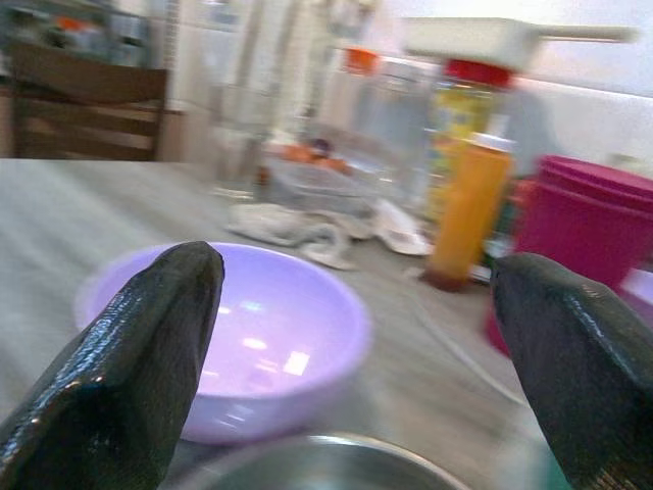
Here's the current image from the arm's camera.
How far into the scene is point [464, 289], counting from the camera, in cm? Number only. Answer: 44.1
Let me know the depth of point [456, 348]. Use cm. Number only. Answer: 33.9
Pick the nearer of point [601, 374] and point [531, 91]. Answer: point [601, 374]
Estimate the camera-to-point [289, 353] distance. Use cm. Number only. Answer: 24.9
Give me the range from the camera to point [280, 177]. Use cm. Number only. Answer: 56.2
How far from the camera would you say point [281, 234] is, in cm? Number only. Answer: 46.0
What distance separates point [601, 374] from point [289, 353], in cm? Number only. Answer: 20.3
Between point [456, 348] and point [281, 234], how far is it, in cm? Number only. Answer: 22.0
